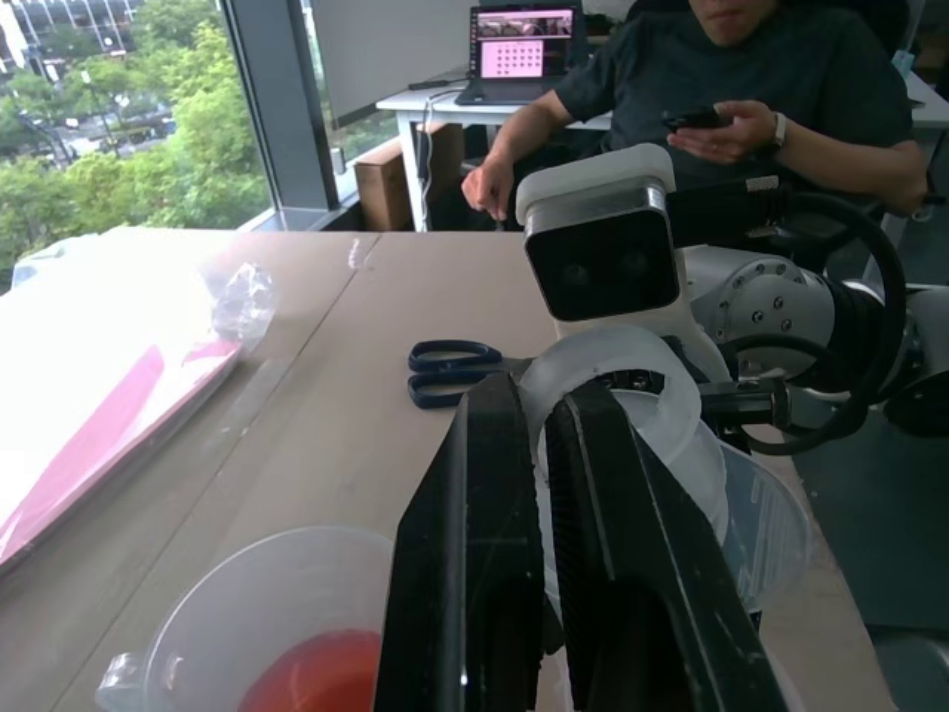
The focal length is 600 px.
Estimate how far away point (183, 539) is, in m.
0.36
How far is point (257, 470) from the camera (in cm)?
41.0
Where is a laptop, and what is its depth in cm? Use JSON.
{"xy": [522, 51], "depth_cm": 129.2}
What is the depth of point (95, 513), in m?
0.38
